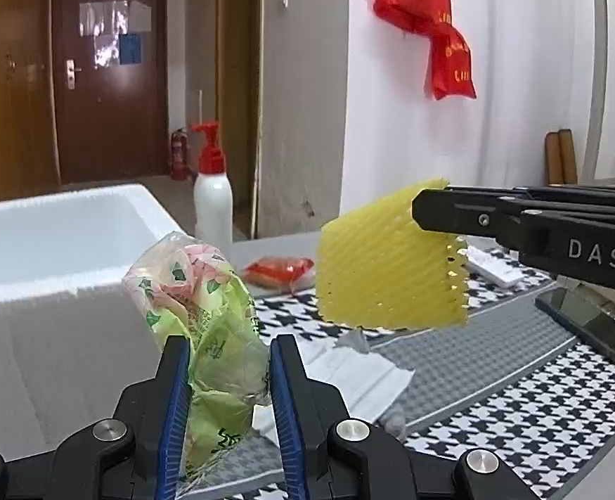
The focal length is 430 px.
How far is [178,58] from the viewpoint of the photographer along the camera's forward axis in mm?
3515

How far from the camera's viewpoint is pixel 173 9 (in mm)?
3308

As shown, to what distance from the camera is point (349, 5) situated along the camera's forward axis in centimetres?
134.3

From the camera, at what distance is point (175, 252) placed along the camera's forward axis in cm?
14.2

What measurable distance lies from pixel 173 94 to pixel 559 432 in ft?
12.924

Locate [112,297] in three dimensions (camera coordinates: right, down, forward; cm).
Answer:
(-9.0, 2.3, 18.7)

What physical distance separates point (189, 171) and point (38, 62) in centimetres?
167.2

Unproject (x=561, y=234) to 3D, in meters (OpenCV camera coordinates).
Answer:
(0.083, -0.004, 0.122)

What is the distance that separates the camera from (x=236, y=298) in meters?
0.134

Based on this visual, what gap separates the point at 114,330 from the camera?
7.63 inches

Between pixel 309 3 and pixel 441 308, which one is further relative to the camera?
pixel 309 3

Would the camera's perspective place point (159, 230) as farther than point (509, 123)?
No

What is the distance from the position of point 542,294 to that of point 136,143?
3777 mm

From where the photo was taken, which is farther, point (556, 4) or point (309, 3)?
point (556, 4)

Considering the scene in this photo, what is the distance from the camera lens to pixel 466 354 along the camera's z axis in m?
0.426

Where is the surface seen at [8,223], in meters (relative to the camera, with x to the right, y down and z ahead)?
(-0.229, -0.019, 0.276)

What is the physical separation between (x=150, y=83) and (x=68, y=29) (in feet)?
3.002

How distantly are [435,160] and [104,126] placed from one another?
2967mm

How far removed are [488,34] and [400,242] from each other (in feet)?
6.287

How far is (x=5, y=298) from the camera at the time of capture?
6.28 inches

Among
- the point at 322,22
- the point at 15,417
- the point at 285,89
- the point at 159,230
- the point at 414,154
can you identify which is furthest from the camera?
the point at 285,89

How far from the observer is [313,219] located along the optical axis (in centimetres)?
185.1

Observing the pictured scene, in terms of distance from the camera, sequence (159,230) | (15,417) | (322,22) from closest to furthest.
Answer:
1. (15,417)
2. (159,230)
3. (322,22)
